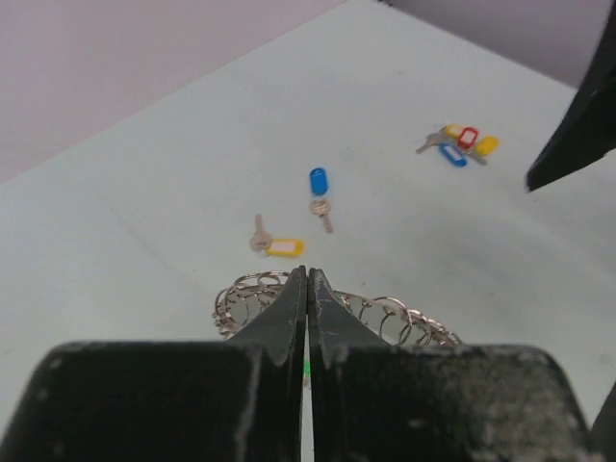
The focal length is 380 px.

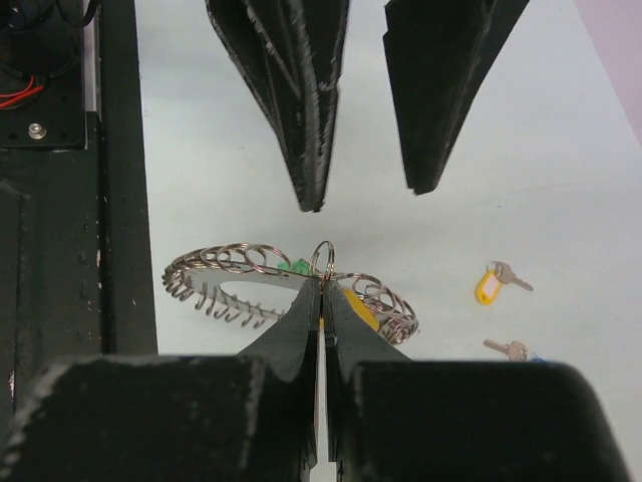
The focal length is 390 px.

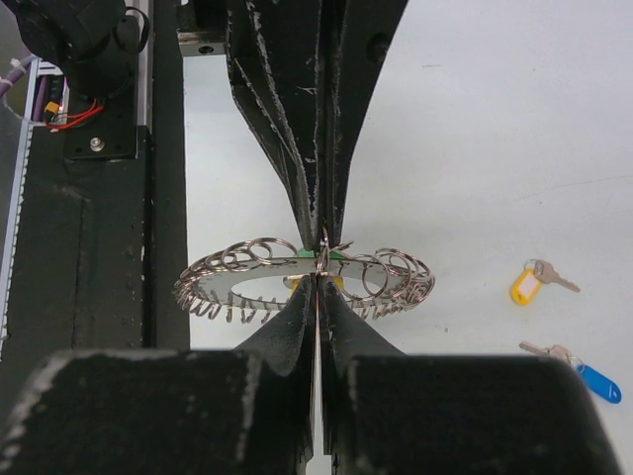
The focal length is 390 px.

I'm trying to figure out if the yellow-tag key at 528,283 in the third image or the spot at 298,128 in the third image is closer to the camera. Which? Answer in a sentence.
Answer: Of the yellow-tag key at 528,283 in the third image and the spot at 298,128 in the third image, nearest the camera position is the spot at 298,128 in the third image.
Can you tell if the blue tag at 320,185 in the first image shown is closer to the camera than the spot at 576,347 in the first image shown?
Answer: no
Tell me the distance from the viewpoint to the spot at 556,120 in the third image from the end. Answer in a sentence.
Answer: The spot at 556,120 in the third image from the end appears at a camera distance of 582 mm.
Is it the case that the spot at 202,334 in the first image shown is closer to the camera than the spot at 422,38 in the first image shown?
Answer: yes
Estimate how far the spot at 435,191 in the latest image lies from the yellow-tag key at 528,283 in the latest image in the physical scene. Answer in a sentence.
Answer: As the crow flies, the yellow-tag key at 528,283 in the latest image to the spot at 435,191 in the latest image is 139 mm.
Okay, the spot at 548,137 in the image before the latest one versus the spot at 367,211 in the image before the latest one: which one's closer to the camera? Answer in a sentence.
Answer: From the camera's viewpoint, the closer of the spot at 548,137 in the image before the latest one and the spot at 367,211 in the image before the latest one is the spot at 367,211 in the image before the latest one.
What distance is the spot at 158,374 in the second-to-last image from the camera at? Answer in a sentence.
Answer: The spot at 158,374 in the second-to-last image has a depth from the camera of 34 mm.
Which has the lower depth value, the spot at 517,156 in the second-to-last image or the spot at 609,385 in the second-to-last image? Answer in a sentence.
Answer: Of the spot at 517,156 in the second-to-last image and the spot at 609,385 in the second-to-last image, the shallower in depth is the spot at 609,385 in the second-to-last image.
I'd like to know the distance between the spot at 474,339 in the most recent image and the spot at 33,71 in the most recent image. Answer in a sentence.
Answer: distance from the spot at 474,339 in the most recent image to the spot at 33,71 in the most recent image is roughly 569 mm
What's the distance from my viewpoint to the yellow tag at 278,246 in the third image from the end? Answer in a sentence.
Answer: The range from the camera to the yellow tag at 278,246 in the third image from the end is 451 mm.
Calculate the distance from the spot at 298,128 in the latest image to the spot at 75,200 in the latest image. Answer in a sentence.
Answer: The real-world distance between the spot at 298,128 in the latest image and the spot at 75,200 in the latest image is approximately 360 mm.
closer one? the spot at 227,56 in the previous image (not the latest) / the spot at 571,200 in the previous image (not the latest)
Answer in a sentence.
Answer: The spot at 227,56 in the previous image (not the latest) and the spot at 571,200 in the previous image (not the latest) differ in depth, and the closer of them is the spot at 227,56 in the previous image (not the latest).
